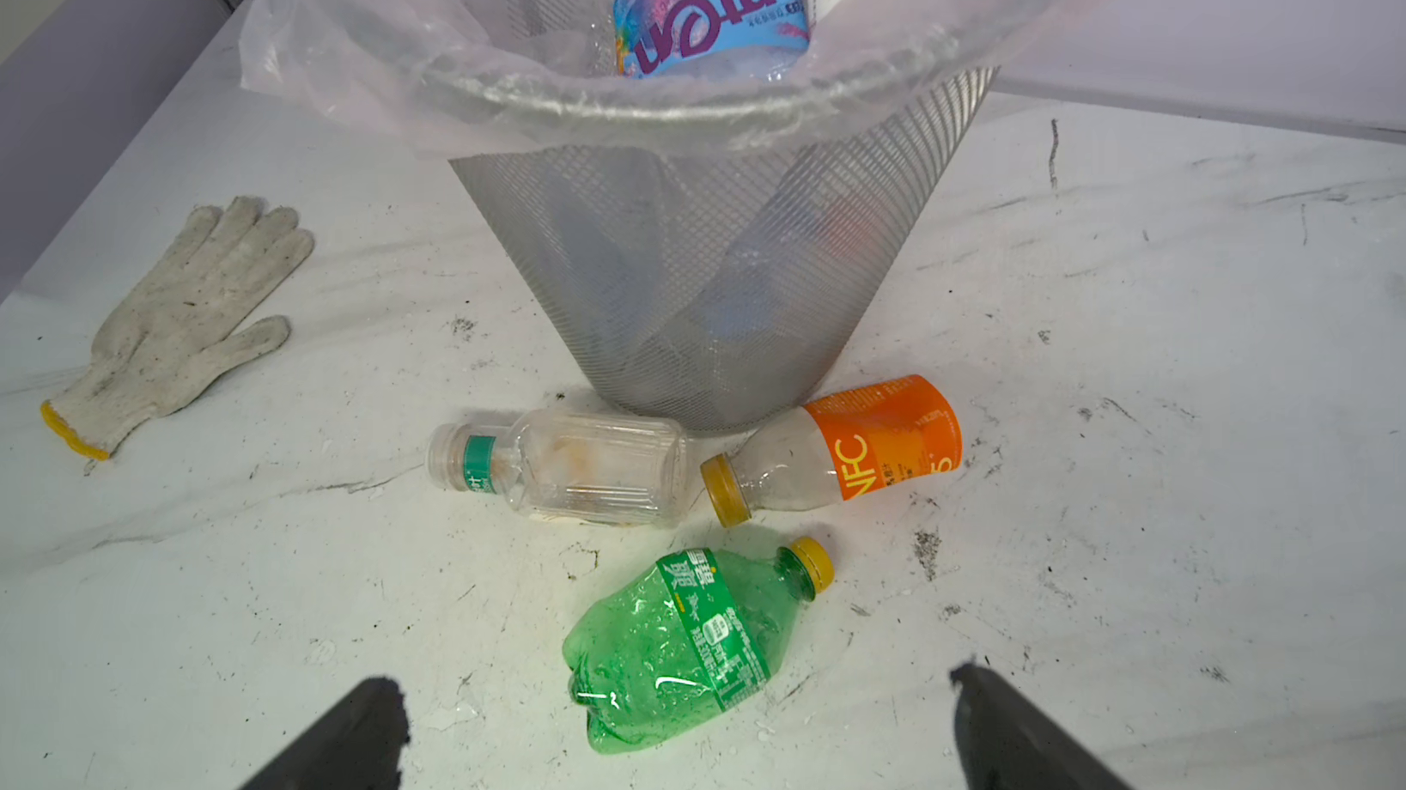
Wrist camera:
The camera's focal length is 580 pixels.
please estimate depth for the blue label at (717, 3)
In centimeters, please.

24.8 cm.

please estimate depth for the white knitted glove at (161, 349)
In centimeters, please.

44.8 cm.

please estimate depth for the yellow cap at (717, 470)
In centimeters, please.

34.3 cm.

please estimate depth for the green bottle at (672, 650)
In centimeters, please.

30.0 cm.

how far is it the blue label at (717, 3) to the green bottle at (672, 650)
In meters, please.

0.289 m.

